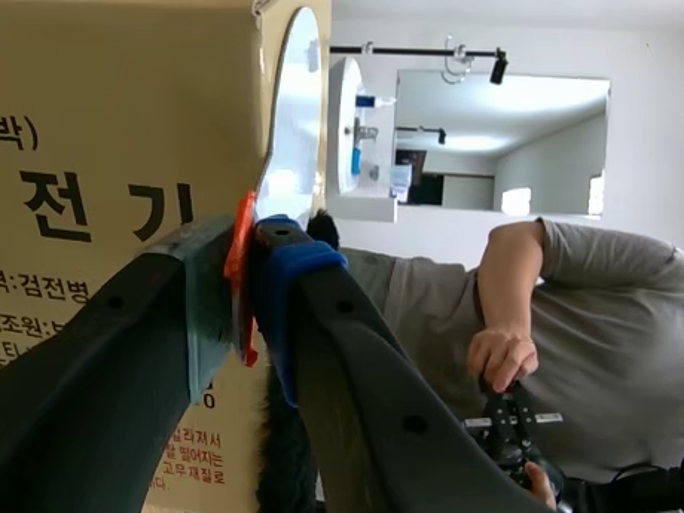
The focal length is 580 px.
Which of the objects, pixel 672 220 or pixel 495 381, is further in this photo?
pixel 672 220

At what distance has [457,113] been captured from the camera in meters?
2.716

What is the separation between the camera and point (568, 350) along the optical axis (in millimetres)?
911

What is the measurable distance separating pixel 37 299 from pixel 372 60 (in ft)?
7.925

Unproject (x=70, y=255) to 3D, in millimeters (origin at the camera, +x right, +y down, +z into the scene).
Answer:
(-70, 0, 145)

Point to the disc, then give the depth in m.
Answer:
(295,112), 0.142 m

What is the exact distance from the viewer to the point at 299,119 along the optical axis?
145 millimetres

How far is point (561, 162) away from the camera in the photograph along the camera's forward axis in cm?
259.1

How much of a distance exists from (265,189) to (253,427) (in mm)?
76

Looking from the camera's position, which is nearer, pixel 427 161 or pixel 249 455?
pixel 249 455

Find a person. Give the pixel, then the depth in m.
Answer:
[559, 296], 0.932 m

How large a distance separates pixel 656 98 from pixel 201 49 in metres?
2.603

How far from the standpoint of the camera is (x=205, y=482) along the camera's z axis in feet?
0.622

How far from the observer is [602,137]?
2.381m

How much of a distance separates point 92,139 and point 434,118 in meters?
2.803

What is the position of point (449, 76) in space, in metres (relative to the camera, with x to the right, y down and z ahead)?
(0.450, -0.756, 2.428)

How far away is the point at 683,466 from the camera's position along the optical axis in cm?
92.9

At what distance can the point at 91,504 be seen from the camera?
6.9 centimetres

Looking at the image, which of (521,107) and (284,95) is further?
(521,107)
